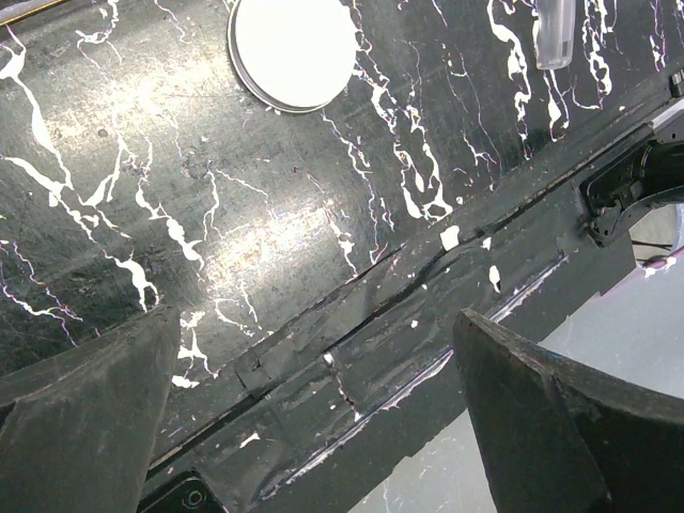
- measured depth of the spot at pixel x=187, y=80: 27.0 centimetres
- the spot at pixel x=293, y=271 distance to camera: 31.2 centimetres
- straight-line distance the spot at pixel x=438, y=280 to the spot at pixel x=325, y=86: 17.5 centimetres
